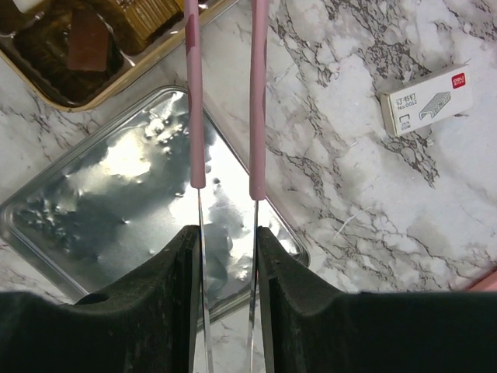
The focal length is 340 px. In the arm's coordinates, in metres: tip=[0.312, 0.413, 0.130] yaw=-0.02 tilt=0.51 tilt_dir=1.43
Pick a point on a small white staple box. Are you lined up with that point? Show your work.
Small white staple box: at (434, 97)
Spot straight below the gripper: (224, 162)
Error right in the image ≈ 0.141 m
Error up in the image ≈ 0.047 m
Image right, in the arm's axes = (cos(yaw), sin(yaw)) = (cos(-0.02), sin(-0.02)) = (1.000, -0.020)
Image up, in the arm's axes = (-sin(yaw), cos(yaw)) = (0.020, 1.000)
Move = error right * image right + error up * image up = 0.141 * (1.000, -0.020) + 0.047 * (0.020, 1.000) = (0.142, 0.044) m
New position = tip + move = (0.312, 0.413) + (0.142, 0.044) = (0.454, 0.457) m
Distance to move = sqrt(0.142^2 + 0.044^2) = 0.149 m
Lined up (within 0.02 m)? 0.149 >= 0.02, so no
